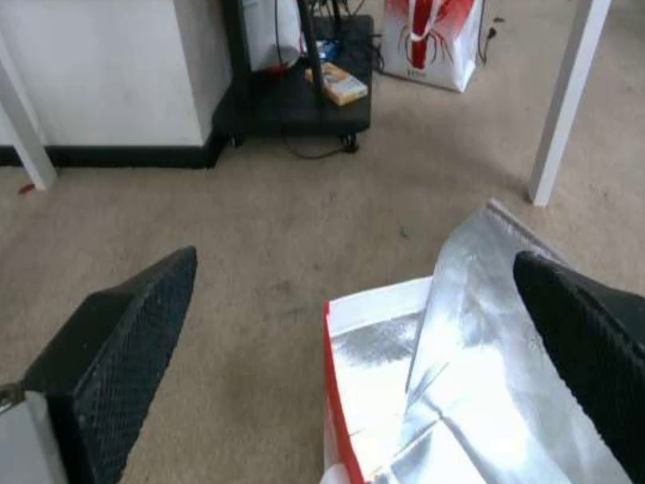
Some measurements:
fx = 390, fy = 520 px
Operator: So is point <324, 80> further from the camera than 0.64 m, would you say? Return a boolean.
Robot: true
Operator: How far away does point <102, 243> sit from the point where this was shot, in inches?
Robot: about 32.7 in
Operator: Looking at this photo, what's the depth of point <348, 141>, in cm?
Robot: about 100.5 cm
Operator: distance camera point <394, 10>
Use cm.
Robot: about 116.9 cm
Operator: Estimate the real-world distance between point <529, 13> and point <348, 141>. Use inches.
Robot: about 44.4 in
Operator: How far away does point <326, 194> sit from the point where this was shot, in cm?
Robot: about 89.3 cm
